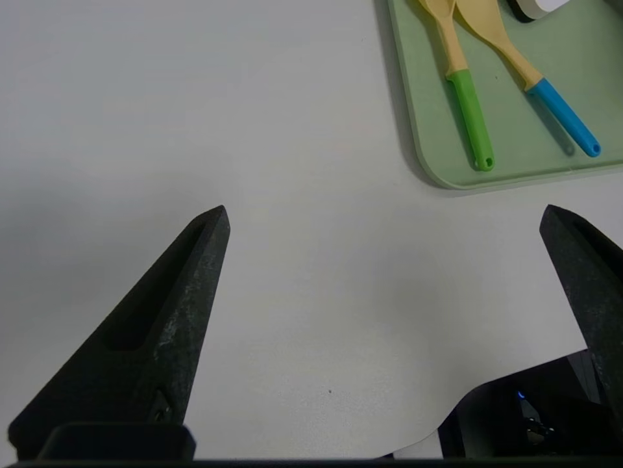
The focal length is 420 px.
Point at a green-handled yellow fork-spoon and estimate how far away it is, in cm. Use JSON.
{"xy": [477, 130], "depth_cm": 31.0}
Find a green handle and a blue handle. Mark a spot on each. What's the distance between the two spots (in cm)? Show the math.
Green handle: pixel (459, 77), depth ≈ 30.8 cm
Blue handle: pixel (543, 90), depth ≈ 33.2 cm
Difference in the image plane ≈ 7.3 cm
Depth difference = 33.2 - 30.8 = 2.4 cm
Straight-line distance = sqrt(difference in the image plane^2 + depth difference^2) = sqrt(7.3^2 + 2.4^2) = 7.7 cm
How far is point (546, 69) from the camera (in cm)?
35.1
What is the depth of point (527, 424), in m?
0.451
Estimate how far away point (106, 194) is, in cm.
24.5
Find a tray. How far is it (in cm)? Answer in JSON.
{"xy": [581, 44], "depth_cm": 36.5}
